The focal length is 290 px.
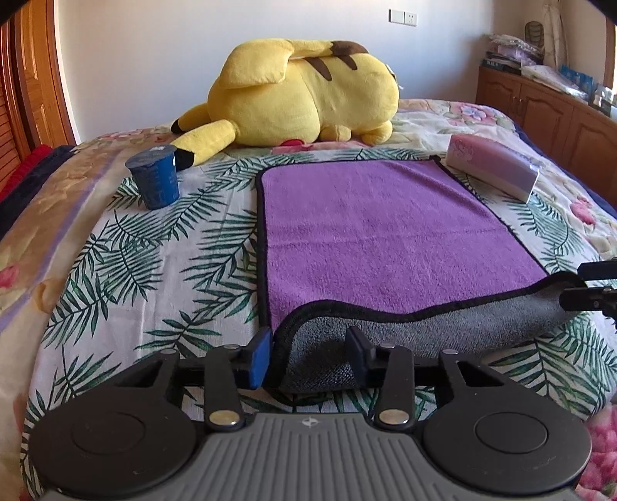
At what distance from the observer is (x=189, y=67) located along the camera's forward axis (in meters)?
1.09

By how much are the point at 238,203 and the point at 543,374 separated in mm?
339

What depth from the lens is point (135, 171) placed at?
269mm

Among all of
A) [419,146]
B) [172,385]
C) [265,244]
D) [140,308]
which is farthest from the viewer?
[419,146]

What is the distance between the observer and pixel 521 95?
1.02 metres

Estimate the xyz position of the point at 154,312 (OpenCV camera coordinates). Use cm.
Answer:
(-12.2, 3.6, 19.9)

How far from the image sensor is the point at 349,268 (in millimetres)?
231

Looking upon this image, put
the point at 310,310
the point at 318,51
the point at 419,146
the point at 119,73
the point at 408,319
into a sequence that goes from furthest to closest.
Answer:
1. the point at 119,73
2. the point at 419,146
3. the point at 318,51
4. the point at 408,319
5. the point at 310,310

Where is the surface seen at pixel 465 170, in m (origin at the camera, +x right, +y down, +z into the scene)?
(0.245, -0.155, 0.392)

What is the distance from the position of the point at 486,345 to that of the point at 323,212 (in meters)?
0.20

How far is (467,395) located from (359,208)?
9.95 inches

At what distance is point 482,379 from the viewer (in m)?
0.08

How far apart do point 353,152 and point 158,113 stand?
134.4cm

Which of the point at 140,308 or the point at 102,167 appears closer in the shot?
the point at 140,308

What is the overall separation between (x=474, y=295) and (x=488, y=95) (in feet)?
5.88

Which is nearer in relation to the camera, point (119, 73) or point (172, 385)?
point (172, 385)

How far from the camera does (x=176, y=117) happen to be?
126.0cm

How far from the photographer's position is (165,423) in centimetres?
5.3

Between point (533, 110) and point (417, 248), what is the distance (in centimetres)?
151.4

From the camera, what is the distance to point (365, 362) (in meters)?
0.10

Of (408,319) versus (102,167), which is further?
(102,167)

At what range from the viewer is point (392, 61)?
1231mm

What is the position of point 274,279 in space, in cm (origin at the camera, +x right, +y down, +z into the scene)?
(-2.8, 1.0, 21.5)
